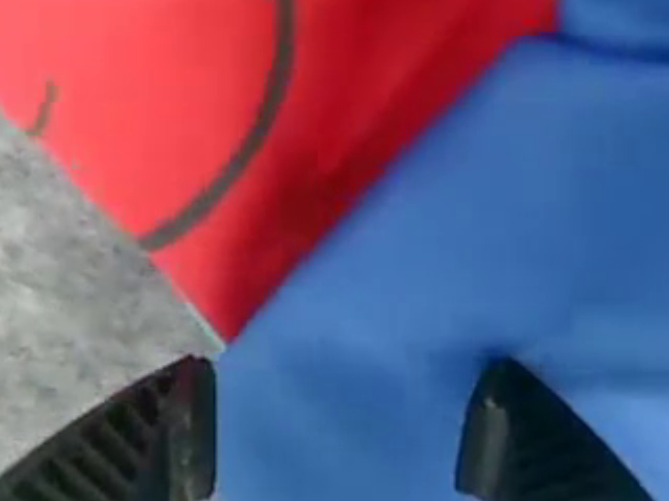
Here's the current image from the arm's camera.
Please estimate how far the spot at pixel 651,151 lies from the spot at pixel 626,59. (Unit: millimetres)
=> about 13 millimetres
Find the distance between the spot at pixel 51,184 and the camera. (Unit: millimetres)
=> about 165 millimetres
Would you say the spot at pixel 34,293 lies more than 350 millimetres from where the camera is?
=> no
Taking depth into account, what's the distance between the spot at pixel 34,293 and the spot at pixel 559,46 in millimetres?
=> about 106 millimetres
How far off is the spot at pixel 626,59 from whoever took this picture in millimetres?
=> about 128 millimetres
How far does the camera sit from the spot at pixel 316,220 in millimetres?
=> about 142 millimetres
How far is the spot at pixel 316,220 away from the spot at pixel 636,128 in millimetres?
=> about 47 millimetres
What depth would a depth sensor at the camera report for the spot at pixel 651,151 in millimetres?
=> about 129 millimetres
